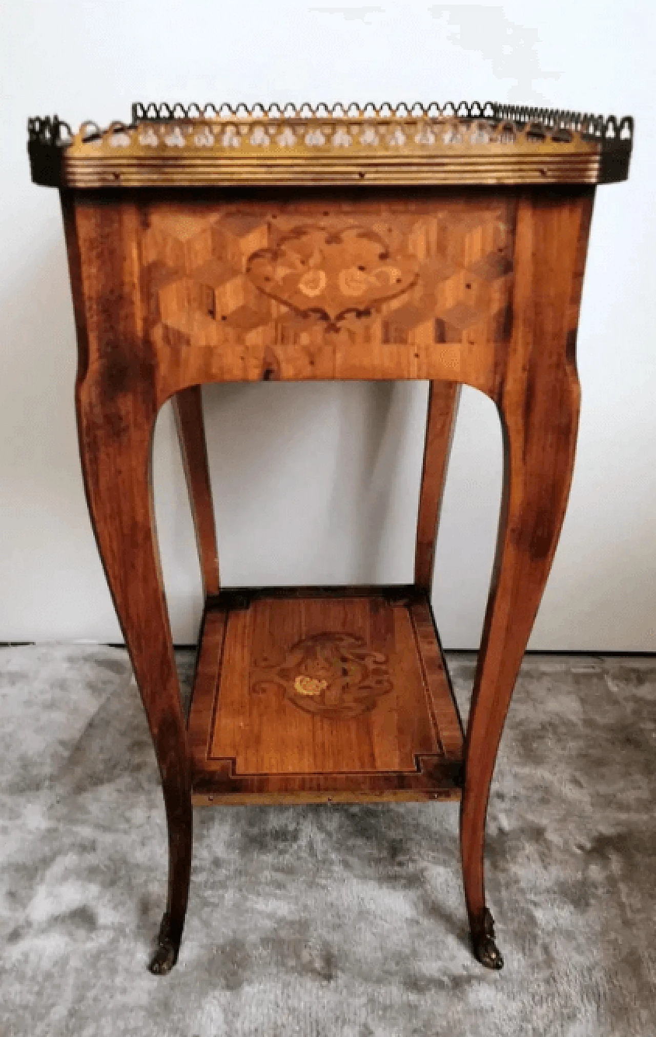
**What's the depth of the tabletop edge molding in this frame? Measure in cm. Format: JSON**
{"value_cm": 83.4}

**How far is the table leg located at (523, 496) from where the picture was taken? Measure in cm. Format: JSON**
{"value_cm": 95.6}

**the depth at the antique side table located at (321, 309)? Measure in cm. Format: JSON**
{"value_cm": 88.5}

